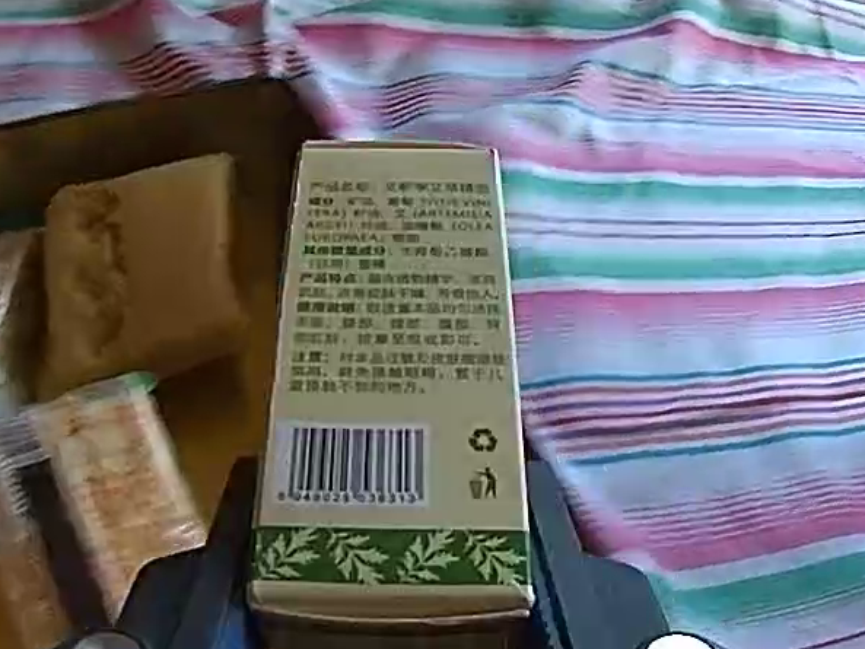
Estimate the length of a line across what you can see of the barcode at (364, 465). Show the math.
True span ≈ 1.5 cm
Opposite edges: (285, 465), (425, 465)
Apparent span = 425 - 285 = 140 px
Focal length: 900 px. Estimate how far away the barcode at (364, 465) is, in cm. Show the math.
Depth = focal length * true span / apparent span = 900 * 1.5 / 140 = 9.6 cm
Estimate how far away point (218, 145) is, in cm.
30.7
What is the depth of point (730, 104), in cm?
42.4
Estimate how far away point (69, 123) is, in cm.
28.4
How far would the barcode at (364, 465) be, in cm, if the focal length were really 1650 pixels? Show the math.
Depth = focal length * true span / apparent span = 1650 * 1.5 / 140 = 17.7 cm
